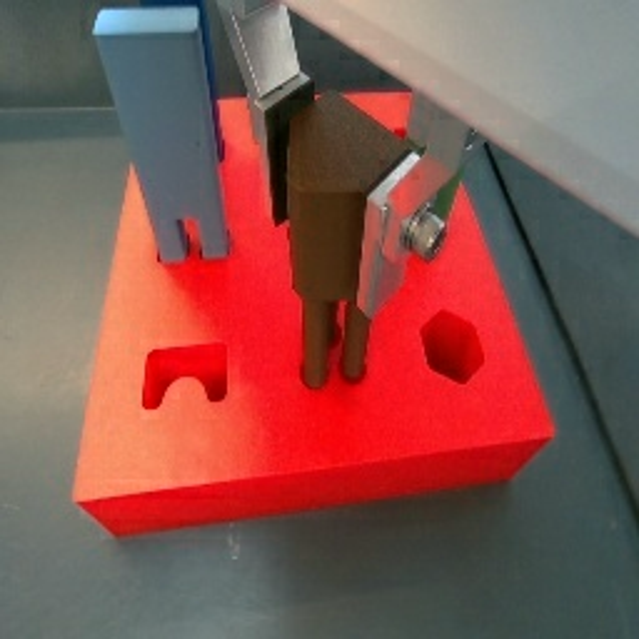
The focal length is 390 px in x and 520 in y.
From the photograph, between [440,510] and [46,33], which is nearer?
[440,510]

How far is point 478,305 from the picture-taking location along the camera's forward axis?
0.23 m

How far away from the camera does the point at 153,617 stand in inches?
7.61

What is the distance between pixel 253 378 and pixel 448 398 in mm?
100

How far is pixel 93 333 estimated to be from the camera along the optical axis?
26.5cm

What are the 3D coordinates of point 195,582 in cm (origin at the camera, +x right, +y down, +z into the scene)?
(-6.0, 10.3, 20.1)

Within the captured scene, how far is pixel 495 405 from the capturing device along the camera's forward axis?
0.649ft

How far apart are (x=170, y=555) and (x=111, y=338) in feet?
0.30

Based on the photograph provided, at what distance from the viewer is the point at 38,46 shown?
34.9 cm

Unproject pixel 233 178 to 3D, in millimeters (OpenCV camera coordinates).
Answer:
(-54, -72, 267)

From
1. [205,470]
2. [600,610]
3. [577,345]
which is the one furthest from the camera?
[577,345]

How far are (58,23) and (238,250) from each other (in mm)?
266

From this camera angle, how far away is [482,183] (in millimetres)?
352

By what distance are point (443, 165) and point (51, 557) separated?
0.771ft

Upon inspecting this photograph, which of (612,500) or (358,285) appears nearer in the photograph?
(358,285)

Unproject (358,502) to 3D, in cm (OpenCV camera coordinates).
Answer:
(2.6, 7.9, 22.2)

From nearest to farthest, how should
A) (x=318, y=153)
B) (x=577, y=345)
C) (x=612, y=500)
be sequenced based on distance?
(x=318, y=153) < (x=612, y=500) < (x=577, y=345)

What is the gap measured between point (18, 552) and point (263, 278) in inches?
6.68

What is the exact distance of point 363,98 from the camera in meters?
0.32

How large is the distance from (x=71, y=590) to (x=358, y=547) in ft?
0.49

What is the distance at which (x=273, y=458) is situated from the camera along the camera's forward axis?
0.594 ft

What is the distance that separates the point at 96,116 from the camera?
37.4 centimetres
